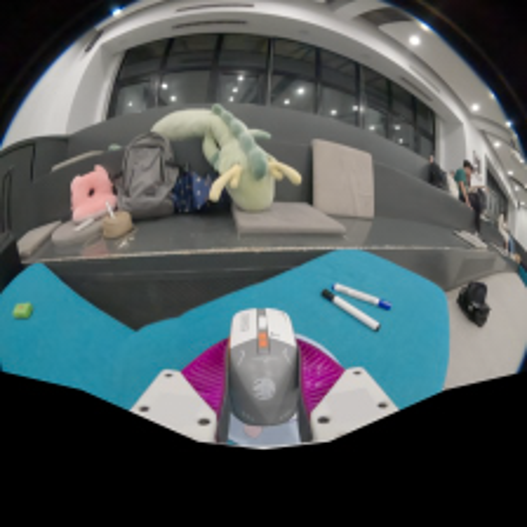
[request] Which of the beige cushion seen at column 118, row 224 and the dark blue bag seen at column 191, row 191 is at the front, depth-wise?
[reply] The beige cushion
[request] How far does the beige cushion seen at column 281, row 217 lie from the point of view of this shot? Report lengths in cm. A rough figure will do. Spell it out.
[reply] Eighty-six centimetres
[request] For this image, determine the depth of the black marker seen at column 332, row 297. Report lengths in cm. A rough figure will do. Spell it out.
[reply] Forty centimetres
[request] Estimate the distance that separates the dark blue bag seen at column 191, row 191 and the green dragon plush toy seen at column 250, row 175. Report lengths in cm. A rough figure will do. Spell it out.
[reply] Thirty centimetres
